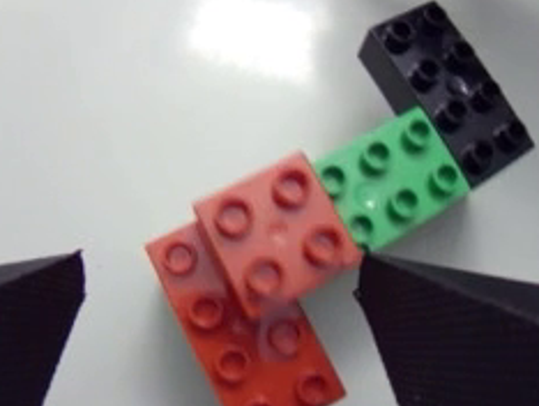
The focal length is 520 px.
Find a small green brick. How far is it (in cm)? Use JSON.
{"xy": [392, 176], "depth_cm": 14.7}
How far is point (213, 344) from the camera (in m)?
0.130
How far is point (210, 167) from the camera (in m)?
0.209
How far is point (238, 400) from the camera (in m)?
0.125
